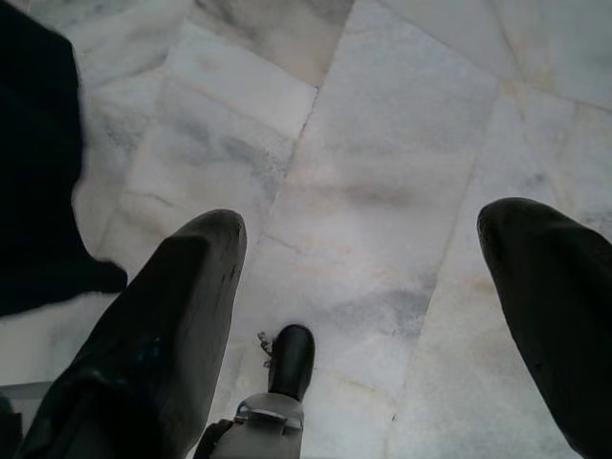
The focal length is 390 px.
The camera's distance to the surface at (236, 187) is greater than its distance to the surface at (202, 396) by 0.63 metres.
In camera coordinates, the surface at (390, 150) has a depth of 0.71 metres.
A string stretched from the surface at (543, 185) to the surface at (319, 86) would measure 0.45 metres.
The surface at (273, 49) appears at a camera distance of 0.74 metres.
